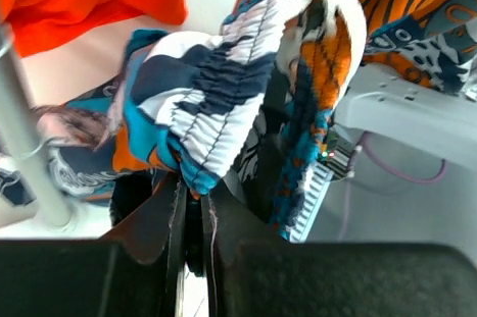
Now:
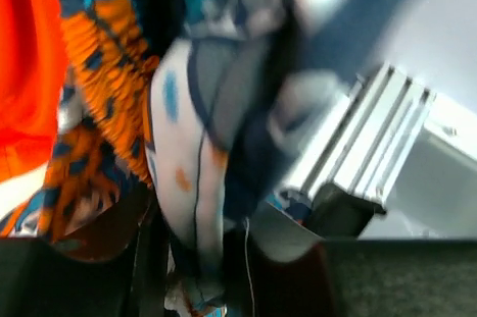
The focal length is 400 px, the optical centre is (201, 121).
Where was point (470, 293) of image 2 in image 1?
on the gripper
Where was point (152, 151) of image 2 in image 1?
moved
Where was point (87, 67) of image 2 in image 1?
moved
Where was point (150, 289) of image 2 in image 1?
on the gripper
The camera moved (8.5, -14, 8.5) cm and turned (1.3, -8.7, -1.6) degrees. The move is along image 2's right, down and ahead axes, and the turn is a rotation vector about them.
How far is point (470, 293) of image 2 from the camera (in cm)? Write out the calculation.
Same point in image 1: it moves with the camera, so can't triangulate
Depth by eye ≈ 3.2 cm
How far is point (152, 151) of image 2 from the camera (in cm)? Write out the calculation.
Same point in image 1: it moved, so can't triangulate
Depth by eye ≈ 8.4 cm
